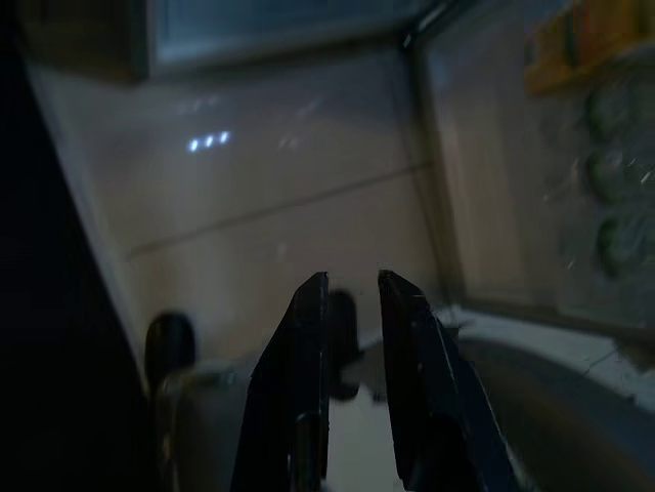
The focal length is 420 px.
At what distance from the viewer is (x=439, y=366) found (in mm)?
76

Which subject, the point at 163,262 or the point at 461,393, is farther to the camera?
the point at 163,262

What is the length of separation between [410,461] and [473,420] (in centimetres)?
1.5

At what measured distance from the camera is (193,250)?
64.2cm

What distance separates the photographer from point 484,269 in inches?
27.37

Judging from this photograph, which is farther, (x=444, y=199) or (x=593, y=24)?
(x=444, y=199)

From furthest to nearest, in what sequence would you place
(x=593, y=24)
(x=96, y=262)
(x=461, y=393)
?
(x=96, y=262) → (x=593, y=24) → (x=461, y=393)

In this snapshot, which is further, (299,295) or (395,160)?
(395,160)

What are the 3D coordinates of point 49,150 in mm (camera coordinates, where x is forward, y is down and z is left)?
(557, -127, 378)

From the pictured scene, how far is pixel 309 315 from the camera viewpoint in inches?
3.42

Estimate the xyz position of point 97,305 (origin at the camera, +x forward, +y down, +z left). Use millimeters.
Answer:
(581, 85, 327)

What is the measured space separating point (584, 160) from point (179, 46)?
20.68 inches

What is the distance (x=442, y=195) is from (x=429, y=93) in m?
0.179

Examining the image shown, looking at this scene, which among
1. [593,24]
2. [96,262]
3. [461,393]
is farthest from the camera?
[96,262]

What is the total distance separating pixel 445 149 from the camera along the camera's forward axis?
0.719 m

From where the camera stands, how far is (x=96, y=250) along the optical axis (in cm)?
58.7

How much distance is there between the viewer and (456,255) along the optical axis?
75.7 centimetres

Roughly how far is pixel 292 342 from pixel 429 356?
0.085 feet

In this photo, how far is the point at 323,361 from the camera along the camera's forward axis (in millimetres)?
77

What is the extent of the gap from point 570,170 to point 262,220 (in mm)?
443

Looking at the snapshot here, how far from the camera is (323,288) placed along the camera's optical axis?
0.097 m

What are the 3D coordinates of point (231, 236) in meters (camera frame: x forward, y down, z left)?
(0.663, -0.014, 0.158)

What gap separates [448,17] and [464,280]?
1.402 feet
